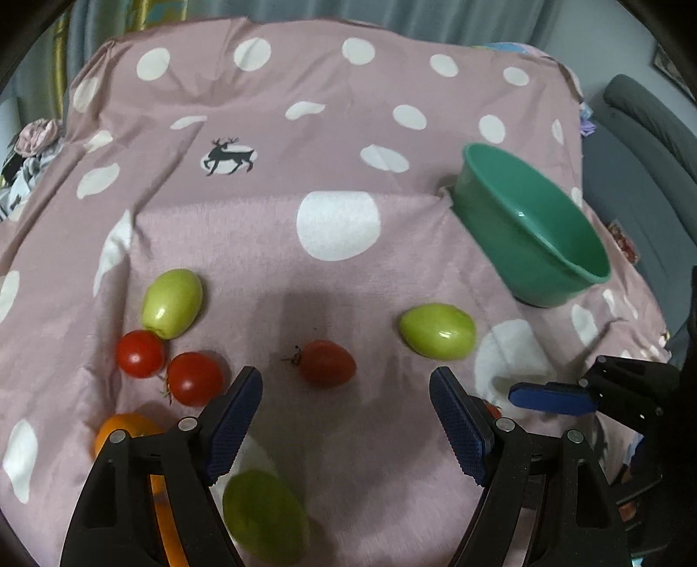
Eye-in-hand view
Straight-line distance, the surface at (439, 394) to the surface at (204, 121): 47.5 centimetres.
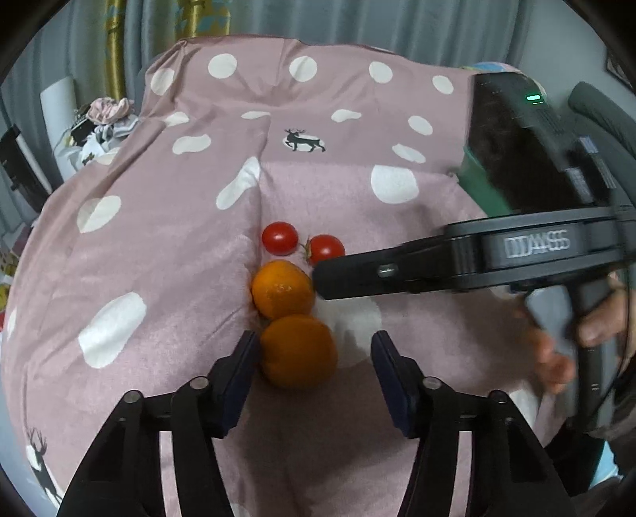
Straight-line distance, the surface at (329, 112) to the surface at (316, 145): 20.6 centimetres.
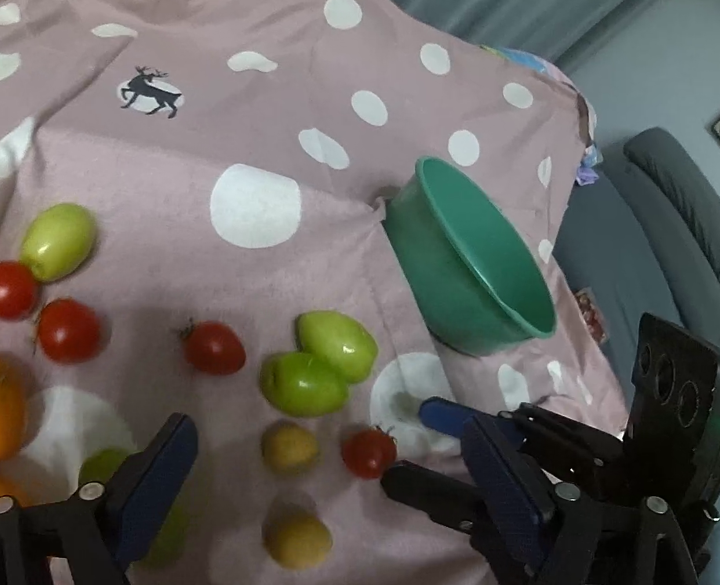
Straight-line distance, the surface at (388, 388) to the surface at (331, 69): 48.6 centimetres.
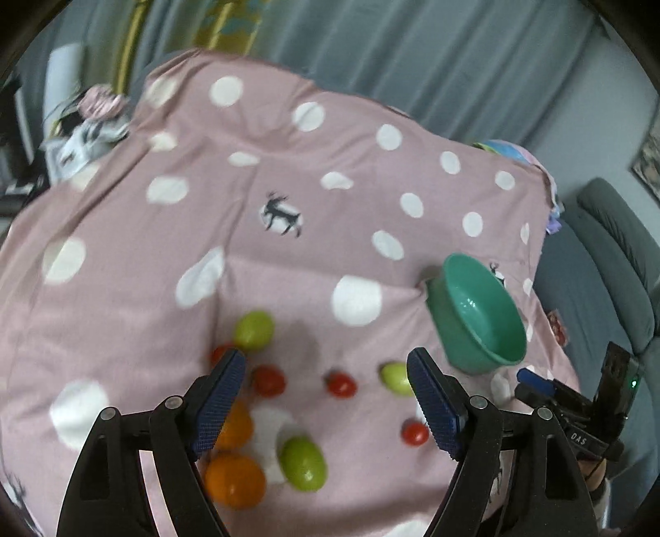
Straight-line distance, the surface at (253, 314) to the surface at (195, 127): 44.4 centimetres.
